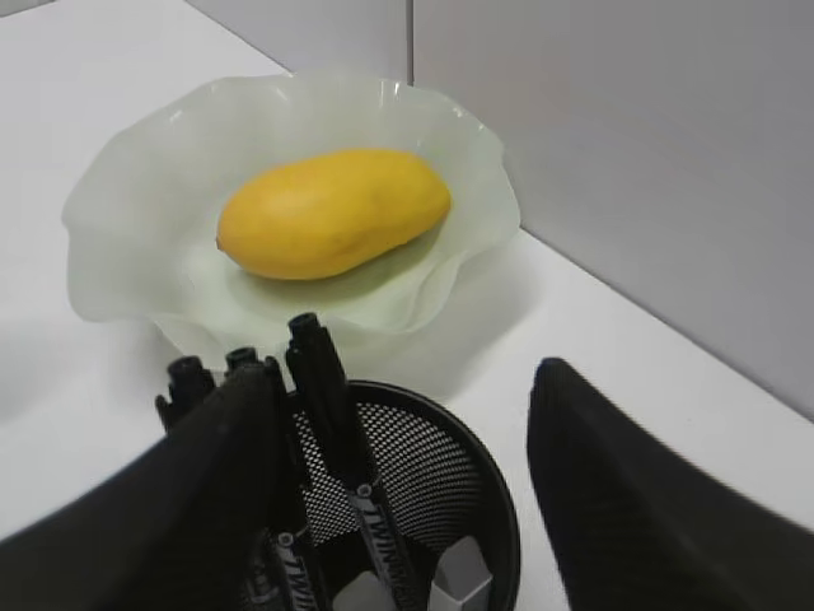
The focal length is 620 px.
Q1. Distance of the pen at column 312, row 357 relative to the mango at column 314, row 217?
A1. About 16.4 cm

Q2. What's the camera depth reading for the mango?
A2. About 30.1 cm

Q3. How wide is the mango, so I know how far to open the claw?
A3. About 5.9 cm

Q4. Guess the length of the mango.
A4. About 12.3 cm

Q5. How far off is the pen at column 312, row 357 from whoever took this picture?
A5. About 14.6 cm

